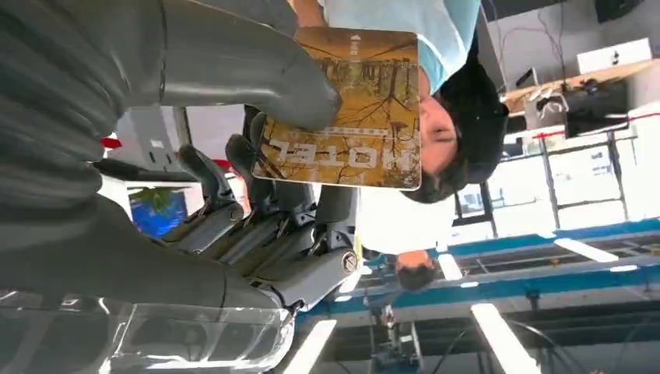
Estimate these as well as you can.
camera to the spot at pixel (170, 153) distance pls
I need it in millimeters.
1273mm from the camera.
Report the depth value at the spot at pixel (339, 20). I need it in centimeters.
Close to 71.4cm.
